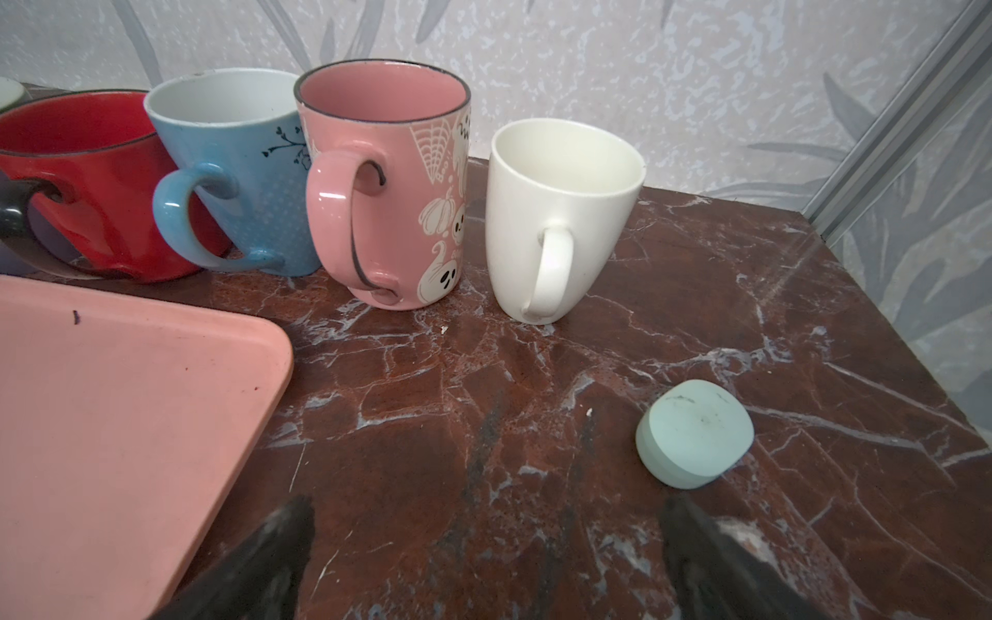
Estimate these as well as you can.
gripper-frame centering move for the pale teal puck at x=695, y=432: 11cm to the right, 4cm down
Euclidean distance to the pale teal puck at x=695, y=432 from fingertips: 13cm
